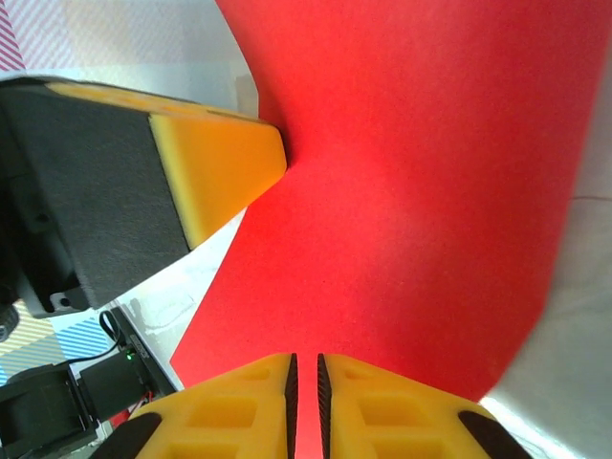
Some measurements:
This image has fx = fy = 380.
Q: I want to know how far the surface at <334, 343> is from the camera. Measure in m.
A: Approximately 0.124 meters.
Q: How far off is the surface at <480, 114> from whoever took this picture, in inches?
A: Approximately 2.8 inches.
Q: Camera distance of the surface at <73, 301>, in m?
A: Approximately 0.109 meters.
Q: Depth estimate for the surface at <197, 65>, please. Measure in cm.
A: Approximately 14.5 centimeters.
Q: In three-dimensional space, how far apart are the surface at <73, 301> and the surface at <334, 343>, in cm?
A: Approximately 8.1 centimeters.
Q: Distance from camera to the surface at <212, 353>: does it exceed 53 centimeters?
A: No.
